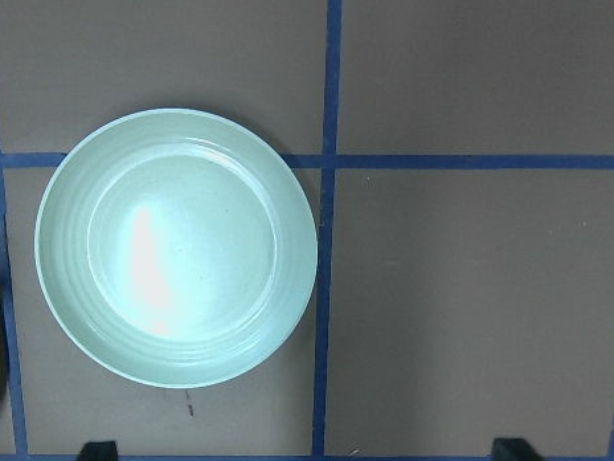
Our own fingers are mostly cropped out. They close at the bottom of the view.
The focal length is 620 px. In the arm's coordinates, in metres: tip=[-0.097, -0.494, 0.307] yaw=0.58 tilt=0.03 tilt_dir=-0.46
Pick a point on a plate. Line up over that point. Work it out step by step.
Plate: at (176, 232)
Going straight down, the gripper lands at: (278, 261)
Error right in the image ~ -0.073 m
Error up in the image ~ 0.022 m
Image right, in the arm's axes = (cos(yaw), sin(yaw)) = (cos(0.58), sin(0.58)) = (0.836, 0.548)
Image up, in the arm's axes = (-sin(yaw), cos(yaw)) = (-0.548, 0.836)
Move = error right * image right + error up * image up = -0.073 * (0.836, 0.548) + 0.022 * (-0.548, 0.836) = (-0.073, -0.022) m
Goal = tip + move = (-0.097, -0.494) + (-0.073, -0.022) = (-0.170, -0.516) m
Distance to move = sqrt((-0.073)**2 + (-0.022)**2) = 0.076 m
Lined up to begin with (within 0.02 m)? 0.076 >= 0.02, so no
